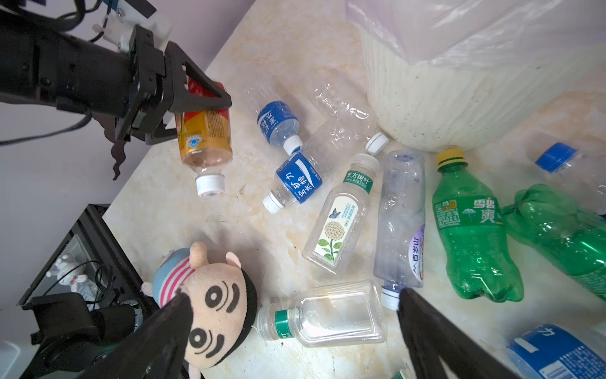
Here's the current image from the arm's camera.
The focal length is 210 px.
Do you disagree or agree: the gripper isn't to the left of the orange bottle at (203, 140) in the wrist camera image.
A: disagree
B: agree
B
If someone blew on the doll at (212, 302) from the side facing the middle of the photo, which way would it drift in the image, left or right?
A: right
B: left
B
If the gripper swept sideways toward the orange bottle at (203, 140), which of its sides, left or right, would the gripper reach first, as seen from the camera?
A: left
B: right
B
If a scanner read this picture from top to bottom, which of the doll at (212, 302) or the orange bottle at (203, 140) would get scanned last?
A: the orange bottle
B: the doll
B
